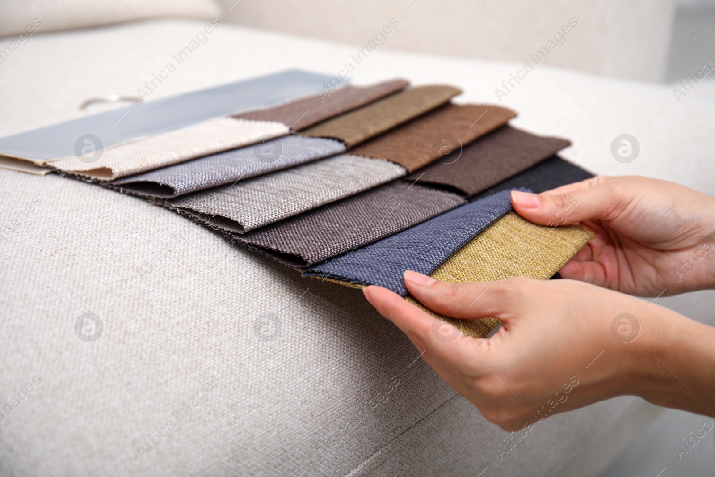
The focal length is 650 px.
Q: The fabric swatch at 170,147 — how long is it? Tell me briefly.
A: Approximately 13.8cm.
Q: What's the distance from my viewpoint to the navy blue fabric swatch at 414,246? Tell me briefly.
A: Depth: 30.8cm.
